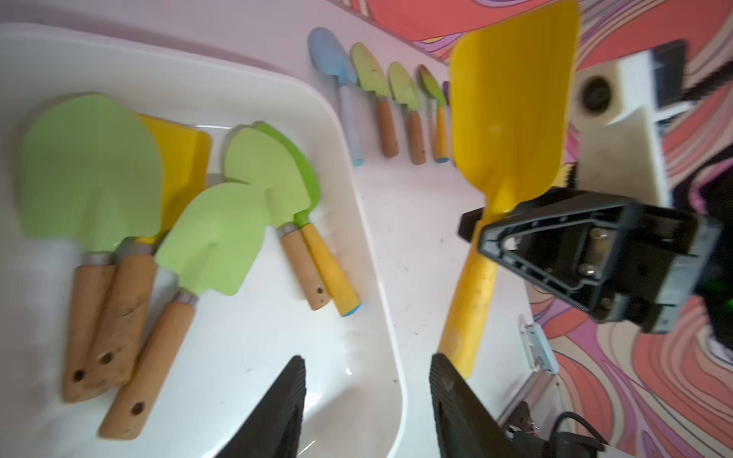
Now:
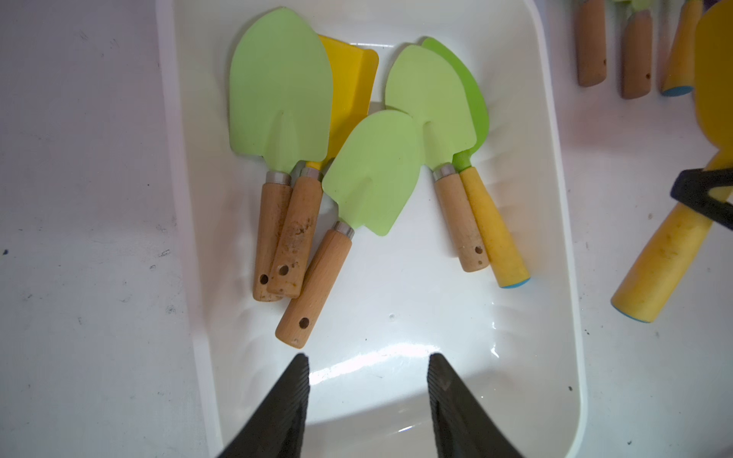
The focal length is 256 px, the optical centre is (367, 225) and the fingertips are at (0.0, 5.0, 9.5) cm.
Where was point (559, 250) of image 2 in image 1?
[373, 279]
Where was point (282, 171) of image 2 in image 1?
[103, 251]
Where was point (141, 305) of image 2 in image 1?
out of view
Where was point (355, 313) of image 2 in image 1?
[207, 379]
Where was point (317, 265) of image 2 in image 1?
[153, 342]
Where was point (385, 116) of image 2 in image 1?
[226, 187]
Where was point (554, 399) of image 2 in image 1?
[387, 395]
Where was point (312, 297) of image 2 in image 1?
[148, 377]
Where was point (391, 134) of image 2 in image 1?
[234, 201]
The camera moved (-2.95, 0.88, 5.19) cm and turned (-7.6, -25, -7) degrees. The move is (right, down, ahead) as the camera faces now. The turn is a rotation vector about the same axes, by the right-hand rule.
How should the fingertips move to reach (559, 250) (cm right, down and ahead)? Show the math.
In image 1: (373, 279)
Lens distortion: small
Corrected for the turn = (373, 279) rotated by (7.6, 25, 7) degrees = (487, 255)
Parallax in x = 487 - 559 = -72 px
Pixels from centre = 487 - 367 = 120 px
Depth = (focal length · move right - pixels from centre · move ahead) / parallax = (256 · (-2.95) - 120 · 5.19) / (-72) = (-755.2 - 622.8) / (-72) = -1378 / (-72) = 19.1 cm
Right of the camera ≈ 14.4 cm
Down from the camera ≈ 1.7 cm
From the fingertips = (right, down, depth) - fingertips = (14.4, 1.7, 19.1) - (0.0, 5.0, 9.5) = (14.4, -3.3, 9.6) cm
Between the fingers? no
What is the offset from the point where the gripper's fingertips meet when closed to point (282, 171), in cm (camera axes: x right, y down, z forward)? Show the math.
In image 1: (103, 251)
Lens distortion: small, but non-square pixels can throw off triangulation
Depth by eye ≈ 19.3 cm
Right of the camera ≈ -6.4 cm
Down from the camera ≈ -3.8 cm
From the fingertips = (right, down, depth) - fingertips = (-6.4, -3.8, 19.3) - (0.0, 5.0, 9.5) = (-6.4, -8.8, 9.8) cm
Between the fingers? no
